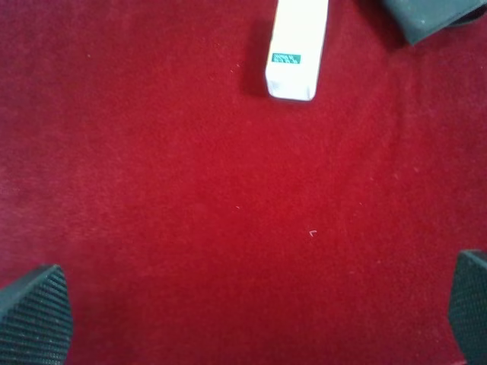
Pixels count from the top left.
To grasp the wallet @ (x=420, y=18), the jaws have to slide right.
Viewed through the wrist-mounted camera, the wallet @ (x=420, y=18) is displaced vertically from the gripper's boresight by 4.4 cm up.
